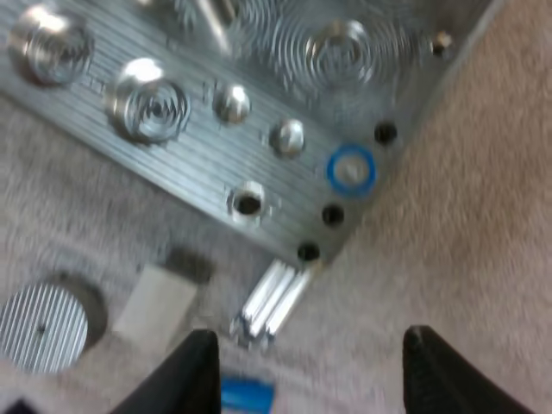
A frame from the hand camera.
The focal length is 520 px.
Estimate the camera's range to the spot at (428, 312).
Roughly 30.6 cm.
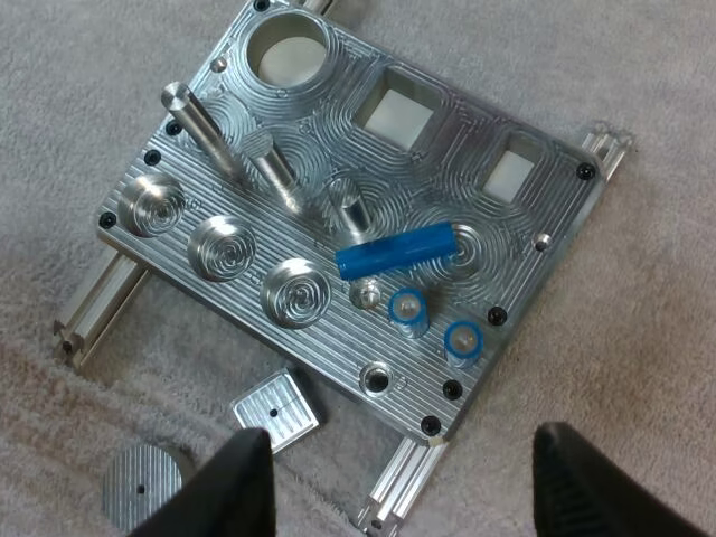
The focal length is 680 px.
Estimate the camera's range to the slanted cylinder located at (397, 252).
Roughly 36.1 cm.
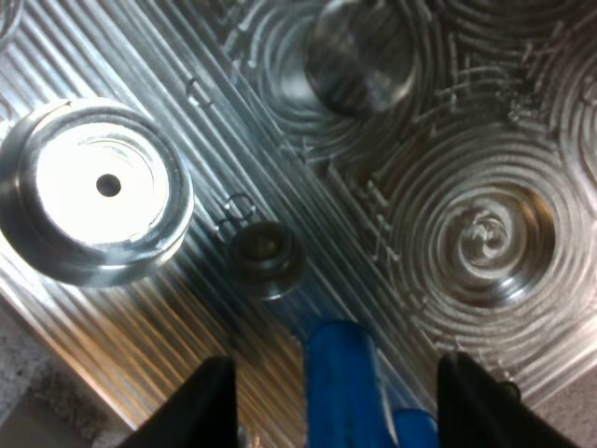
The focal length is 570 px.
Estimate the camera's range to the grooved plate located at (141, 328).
Roughly 13.1 cm.
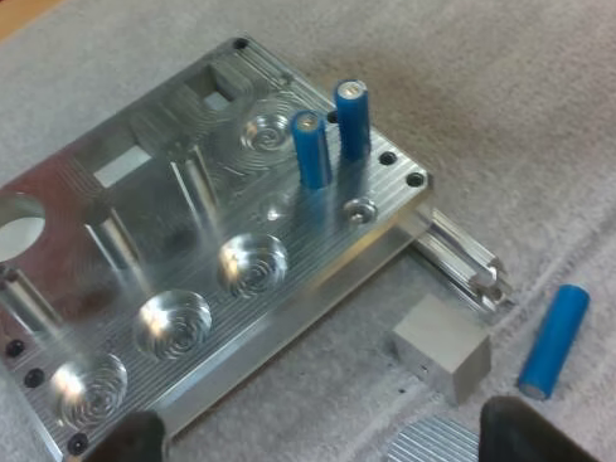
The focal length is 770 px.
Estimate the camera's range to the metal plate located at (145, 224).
Roughly 43.4 cm.
